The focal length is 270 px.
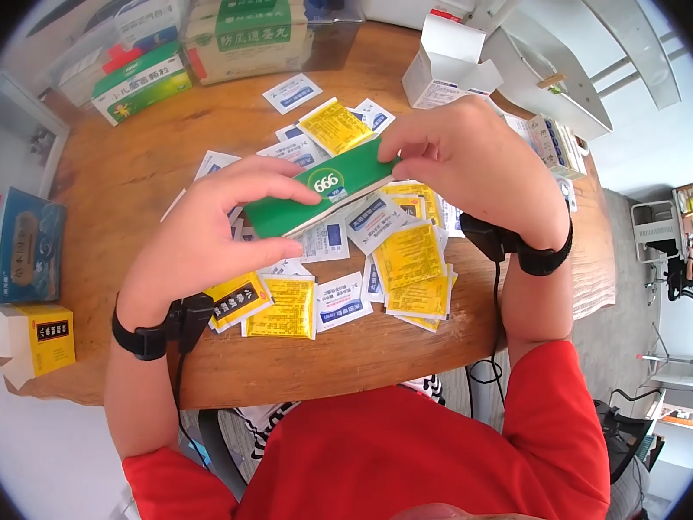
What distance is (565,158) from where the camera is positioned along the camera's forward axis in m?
0.33

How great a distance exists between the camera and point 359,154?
22.4cm

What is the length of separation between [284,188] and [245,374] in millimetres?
213

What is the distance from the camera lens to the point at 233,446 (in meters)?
0.91

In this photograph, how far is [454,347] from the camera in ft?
1.05

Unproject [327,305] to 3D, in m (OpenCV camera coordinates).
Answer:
(-0.020, 0.049, 0.287)

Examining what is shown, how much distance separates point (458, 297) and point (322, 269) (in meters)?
0.18

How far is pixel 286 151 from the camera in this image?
0.29 meters

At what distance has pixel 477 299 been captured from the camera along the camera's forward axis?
33.0cm

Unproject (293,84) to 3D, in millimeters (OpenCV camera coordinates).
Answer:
(-72, -245, 304)

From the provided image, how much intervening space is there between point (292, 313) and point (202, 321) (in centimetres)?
9.7

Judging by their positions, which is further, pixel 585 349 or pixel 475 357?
pixel 585 349

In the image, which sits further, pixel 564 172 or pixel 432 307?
pixel 564 172

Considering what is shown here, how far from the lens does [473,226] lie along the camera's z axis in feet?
0.65

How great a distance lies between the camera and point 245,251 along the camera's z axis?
18.1cm

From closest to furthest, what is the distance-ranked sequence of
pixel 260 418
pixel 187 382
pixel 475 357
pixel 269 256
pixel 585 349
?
pixel 269 256
pixel 187 382
pixel 475 357
pixel 260 418
pixel 585 349

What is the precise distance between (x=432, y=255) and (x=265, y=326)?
0.664 ft

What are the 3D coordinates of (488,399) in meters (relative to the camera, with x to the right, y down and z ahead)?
(0.310, 0.300, 0.456)

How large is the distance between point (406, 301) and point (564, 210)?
0.20m

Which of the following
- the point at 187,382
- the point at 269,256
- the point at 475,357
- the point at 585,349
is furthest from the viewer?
the point at 585,349

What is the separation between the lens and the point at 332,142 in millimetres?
297

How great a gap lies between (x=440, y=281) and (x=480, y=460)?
0.704ft
